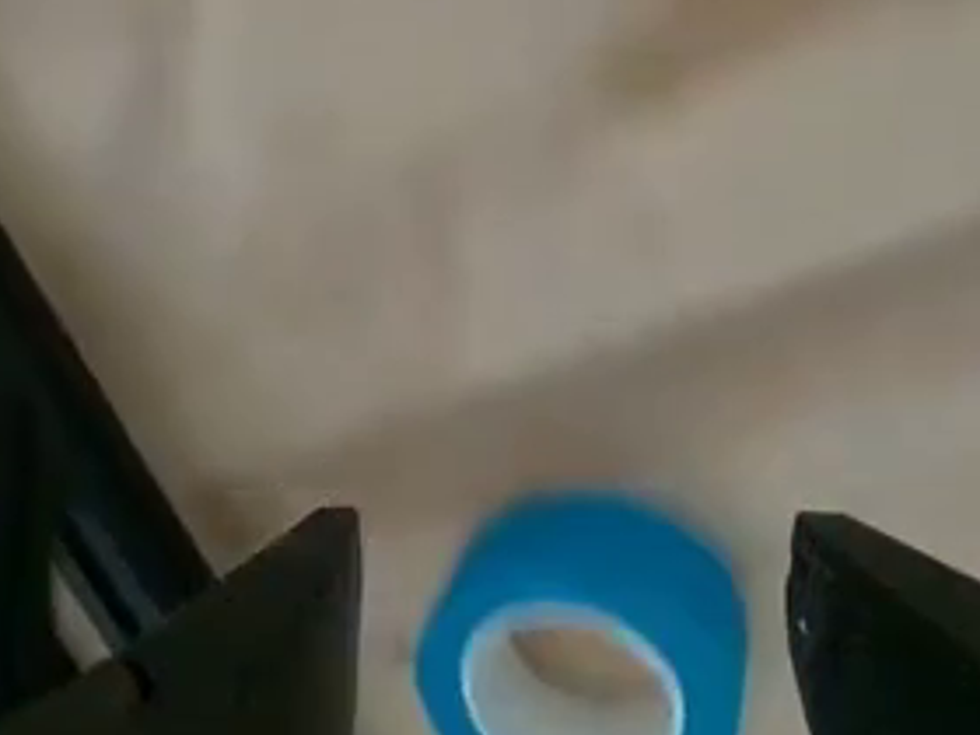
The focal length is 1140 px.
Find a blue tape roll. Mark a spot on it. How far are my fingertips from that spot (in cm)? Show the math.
Where the fingertips would meet: at (565, 546), depth ~ 11.0 cm
Blue tape roll: at (579, 561), depth ~ 21.6 cm
Ahead = object depth - fingertip depth = 21.6 - 11.0 = 10.6 cm
Right of the fingertips ~ 1.2 cm
Down from the fingertips ~ 2.2 cm
Distance = sqrt(ahead**2 + right**2 + down**2) = sqrt(10.6**2 + 1.2**2 + 2.2**2) = 10.9 cm
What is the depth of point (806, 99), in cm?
18.7
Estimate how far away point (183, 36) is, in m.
0.22
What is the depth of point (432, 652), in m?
0.24
